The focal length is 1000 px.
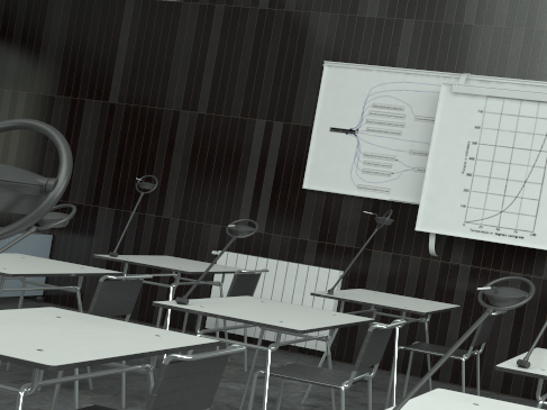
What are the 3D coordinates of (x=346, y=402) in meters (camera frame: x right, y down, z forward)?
(0.44, 1.20, 5.98)

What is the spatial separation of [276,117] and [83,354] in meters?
5.23

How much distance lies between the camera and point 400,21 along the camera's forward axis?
7.54 m

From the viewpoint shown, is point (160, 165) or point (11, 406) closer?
point (11, 406)

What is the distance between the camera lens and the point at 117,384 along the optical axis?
567cm

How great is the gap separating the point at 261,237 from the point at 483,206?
1.86 meters

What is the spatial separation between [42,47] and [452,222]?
13.2 ft

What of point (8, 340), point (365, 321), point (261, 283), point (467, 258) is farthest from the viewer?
point (261, 283)

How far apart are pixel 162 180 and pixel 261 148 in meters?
0.92

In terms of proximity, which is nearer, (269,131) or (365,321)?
(365,321)

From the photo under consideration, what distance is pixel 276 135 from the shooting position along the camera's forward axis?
25.9 feet

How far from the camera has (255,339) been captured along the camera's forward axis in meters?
7.85

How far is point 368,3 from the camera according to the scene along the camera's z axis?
7.66 meters

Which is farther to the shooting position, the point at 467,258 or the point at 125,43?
the point at 125,43

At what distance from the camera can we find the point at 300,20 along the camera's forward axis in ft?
25.9

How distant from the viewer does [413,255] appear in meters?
7.33

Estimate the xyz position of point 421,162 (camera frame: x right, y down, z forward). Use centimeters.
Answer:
(110, -32, 732)

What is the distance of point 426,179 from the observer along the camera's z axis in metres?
7.10

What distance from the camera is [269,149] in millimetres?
7902

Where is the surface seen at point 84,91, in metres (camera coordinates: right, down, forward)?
(-1.58, -0.95, 8.68)

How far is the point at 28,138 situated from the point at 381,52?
3243 millimetres

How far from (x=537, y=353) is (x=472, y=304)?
9.45 ft

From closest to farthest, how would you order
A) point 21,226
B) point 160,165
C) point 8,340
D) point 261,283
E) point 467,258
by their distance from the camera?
point 21,226 < point 8,340 < point 467,258 < point 261,283 < point 160,165
